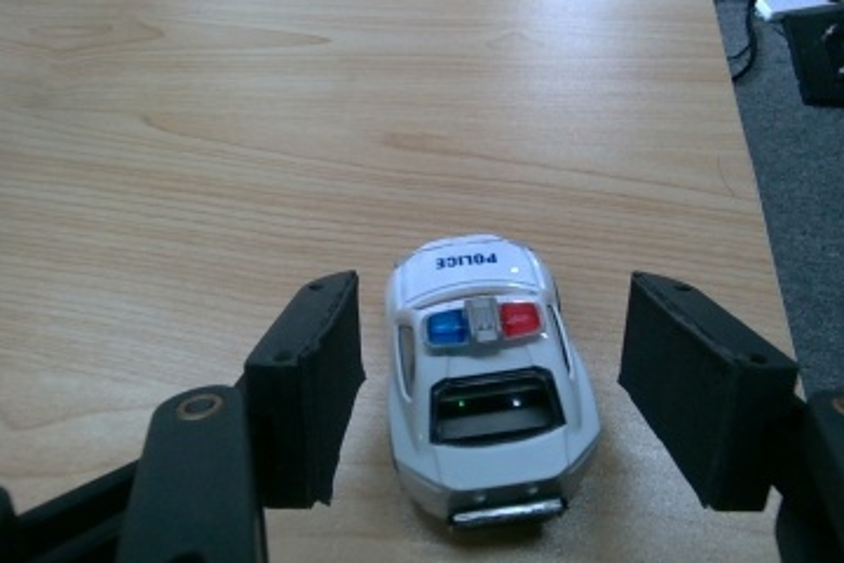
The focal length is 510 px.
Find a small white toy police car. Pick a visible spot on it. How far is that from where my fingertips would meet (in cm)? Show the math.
Where the fingertips would meet: at (489, 310), depth ≈ 11.2 cm
Small white toy police car: at (493, 414), depth ≈ 9.6 cm
Forward = object depth - fingertip depth = 9.6 - 11.2 = -1.6 cm
Right of the fingertips ≈ -0.1 cm
Down from the fingertips ≈ 1.8 cm
Distance = √(forward² + right² + down²) = √((-1.6)² + (-0.1)² + 1.8²) = 2.4 cm
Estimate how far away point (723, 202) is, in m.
0.15
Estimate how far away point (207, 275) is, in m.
0.15
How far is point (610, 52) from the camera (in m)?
0.19
